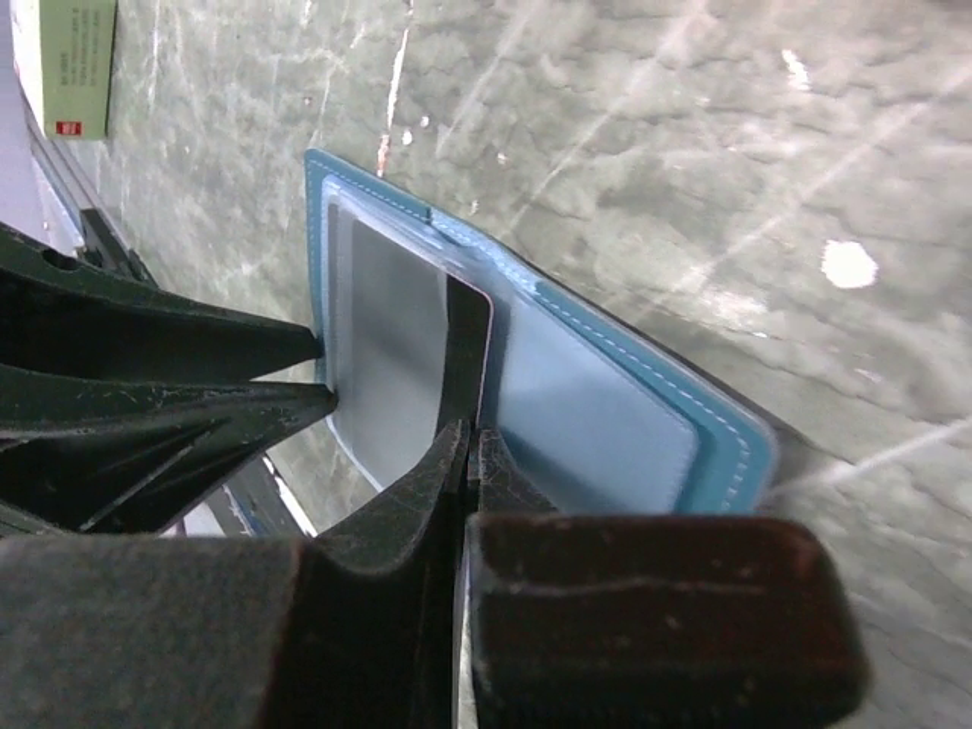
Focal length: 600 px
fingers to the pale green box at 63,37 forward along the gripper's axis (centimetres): 23.5
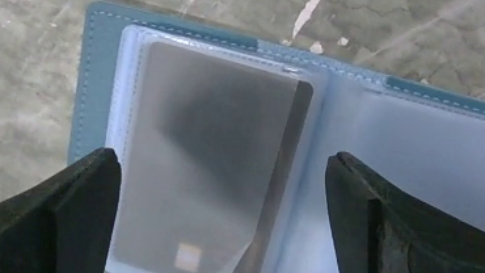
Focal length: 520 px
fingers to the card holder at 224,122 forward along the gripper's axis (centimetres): 2.4
